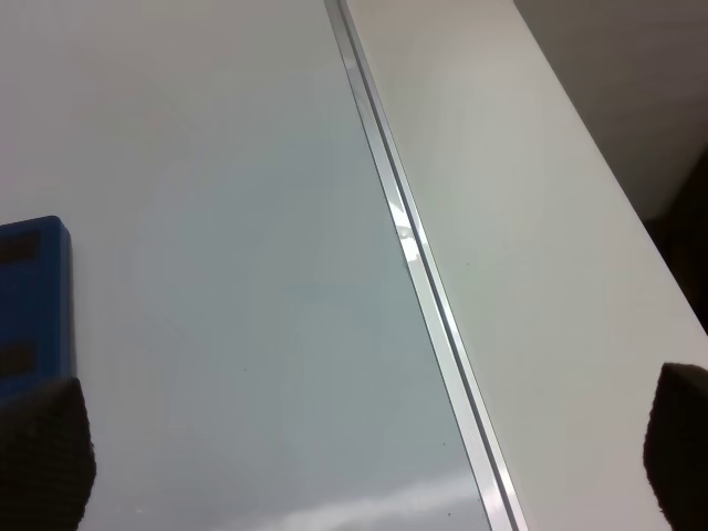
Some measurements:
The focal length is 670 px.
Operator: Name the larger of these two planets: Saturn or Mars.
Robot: Saturn
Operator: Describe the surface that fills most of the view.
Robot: A smooth, glossy white surface
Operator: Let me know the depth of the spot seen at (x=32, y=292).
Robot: 380 mm.
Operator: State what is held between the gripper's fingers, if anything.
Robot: Nothing; the fingers are open
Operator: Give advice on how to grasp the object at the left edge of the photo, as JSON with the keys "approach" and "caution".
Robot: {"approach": "Move the view left until the whole object is visible, then close the fingers on two opposite sides", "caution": "Grip gently, since its material is unclear and it is only partly in view"}
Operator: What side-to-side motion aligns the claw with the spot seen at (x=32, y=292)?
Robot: 176 mm left.
